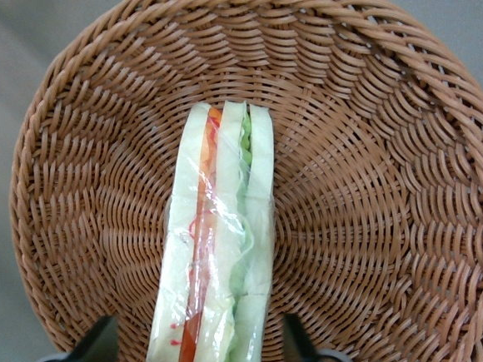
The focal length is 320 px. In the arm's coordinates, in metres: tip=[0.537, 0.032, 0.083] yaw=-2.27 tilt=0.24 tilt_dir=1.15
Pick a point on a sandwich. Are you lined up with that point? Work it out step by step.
Sandwich: pixel (216, 250)
Going straight down, the gripper lands at: (196, 307)
Error right in the picture ≈ 0.014 m
Error up in the picture ≈ 0.035 m
Picture right, in the arm's axes = (cos(yaw), sin(yaw)) = (cos(-2.27), sin(-2.27)) = (-0.644, -0.765)
Picture up, in the arm's axes = (-sin(yaw), cos(yaw)) = (0.765, -0.644)
Move = error right * picture right + error up * picture up = 0.014 * (-0.644, -0.765) + 0.035 * (0.765, -0.644) = (0.018, -0.033) m
New position = tip + move = (0.537, 0.032) + (0.018, -0.033) = (0.555, -0.001) m
Distance to move = sqrt(0.018^2 + (-0.033)^2) = 0.038 m
Lined up (within 0.02 m)? 0.038 >= 0.02, so no
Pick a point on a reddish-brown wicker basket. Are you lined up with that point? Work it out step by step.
Reddish-brown wicker basket: pixel (77, 209)
Going straight down, the gripper lands at: (196, 307)
Error right in the picture ≈ -0.112 m
Error up in the picture ≈ 0.030 m
Picture right, in the arm's axes = (cos(yaw), sin(yaw)) = (cos(-2.27), sin(-2.27)) = (-0.644, -0.765)
Picture up, in the arm's axes = (-sin(yaw), cos(yaw)) = (0.765, -0.644)
Move = error right * picture right + error up * picture up = -0.112 * (-0.644, -0.765) + 0.030 * (0.765, -0.644) = (0.095, 0.066) m
New position = tip + move = (0.537, 0.032) + (0.095, 0.066) = (0.632, 0.098) m
Distance to move = sqrt(0.095^2 + 0.066^2) = 0.116 m
Lined up (within 0.02 m)? 0.116 >= 0.02, so no
